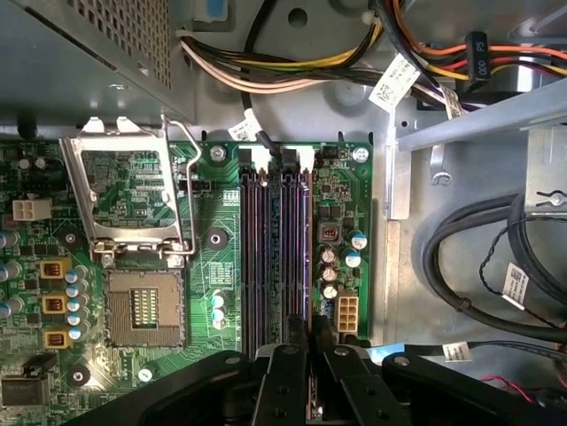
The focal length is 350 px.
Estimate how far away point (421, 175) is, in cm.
19.2
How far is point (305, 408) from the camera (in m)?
0.080
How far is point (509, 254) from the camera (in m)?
0.197
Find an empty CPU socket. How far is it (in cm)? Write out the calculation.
Location: (143, 307)
Endpoints: (108, 308), (183, 308)
Apparent size = 183 - 108 = 75 px
Physical size ≈ 3.9 cm
Depth = focal length * physical size / apparent size = 350 * 3.9 / 75 = 18.2 cm
